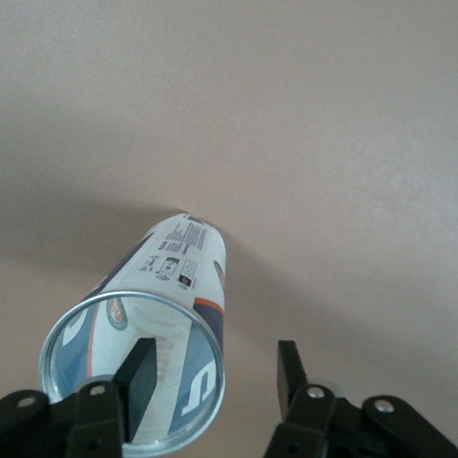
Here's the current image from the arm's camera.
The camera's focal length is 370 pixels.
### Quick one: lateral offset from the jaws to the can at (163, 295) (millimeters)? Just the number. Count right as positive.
-19

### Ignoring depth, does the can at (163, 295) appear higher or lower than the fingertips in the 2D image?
higher

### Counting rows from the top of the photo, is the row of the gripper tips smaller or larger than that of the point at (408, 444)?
smaller

